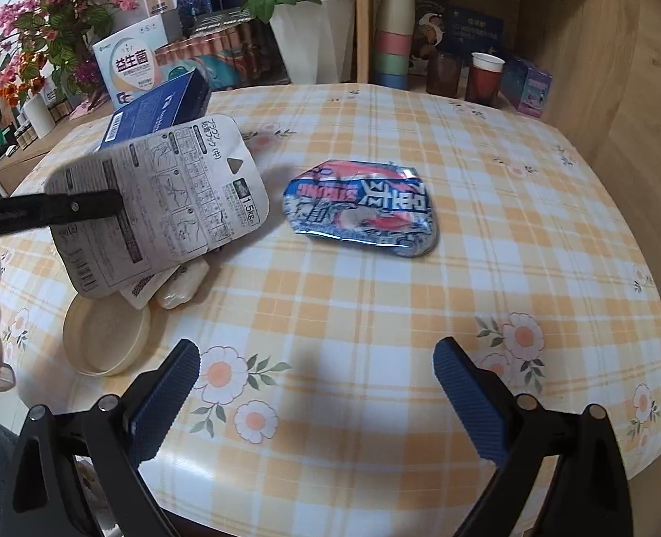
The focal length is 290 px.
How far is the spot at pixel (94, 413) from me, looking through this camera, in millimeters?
55
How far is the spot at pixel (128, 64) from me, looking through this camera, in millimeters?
475
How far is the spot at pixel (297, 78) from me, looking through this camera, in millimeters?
482
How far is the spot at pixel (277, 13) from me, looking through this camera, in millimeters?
353
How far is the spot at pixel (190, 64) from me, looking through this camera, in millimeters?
434
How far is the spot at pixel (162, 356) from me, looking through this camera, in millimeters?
174
